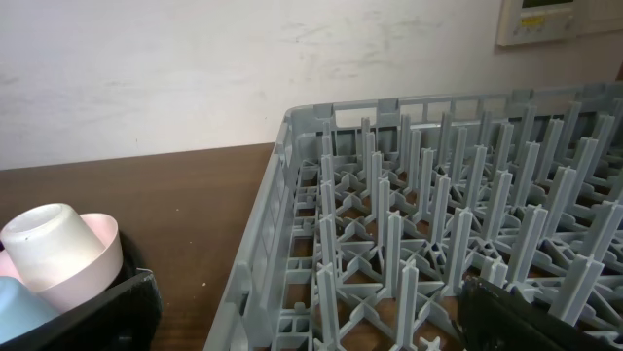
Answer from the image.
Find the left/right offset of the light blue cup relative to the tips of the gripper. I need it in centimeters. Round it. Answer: 21 centimetres to the left.
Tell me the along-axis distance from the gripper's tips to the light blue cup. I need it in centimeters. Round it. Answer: 10 centimetres.
